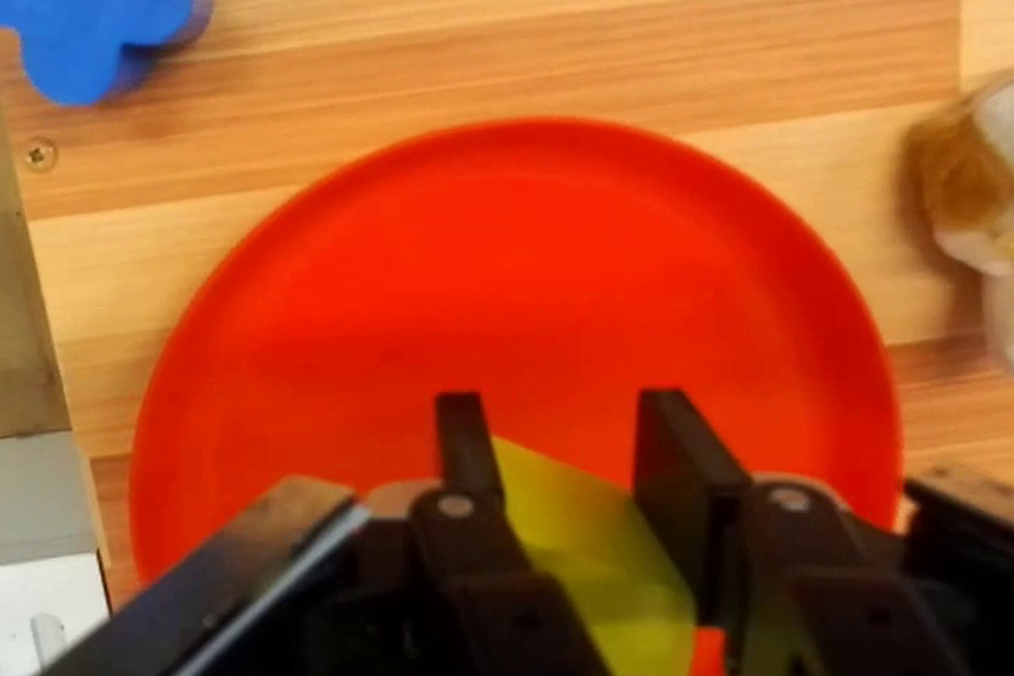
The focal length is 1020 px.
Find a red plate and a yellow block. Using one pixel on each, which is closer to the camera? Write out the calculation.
Red plate: at (515, 263), depth ≈ 24.3 cm
Yellow block: at (602, 572), depth ≈ 14.6 cm
Comparison: 14.6 < 24.3
Closer: yellow block
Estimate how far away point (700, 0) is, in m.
0.23
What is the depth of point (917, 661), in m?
0.09
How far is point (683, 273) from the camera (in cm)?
24.5
